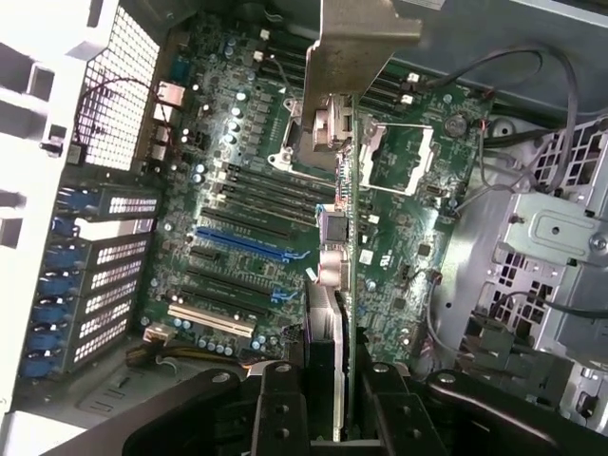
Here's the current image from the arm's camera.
Which has the larger distance to the camera, the spot at (x=281, y=28) or the spot at (x=235, y=395)? -> spot at (x=281, y=28)
If I'm looking through this camera, how far away is the spot at (x=458, y=324), in centimetres? Just the number. -> 38.7
Between the spot at (x=227, y=329) and the spot at (x=440, y=393), what's closest to the camera? -> spot at (x=440, y=393)
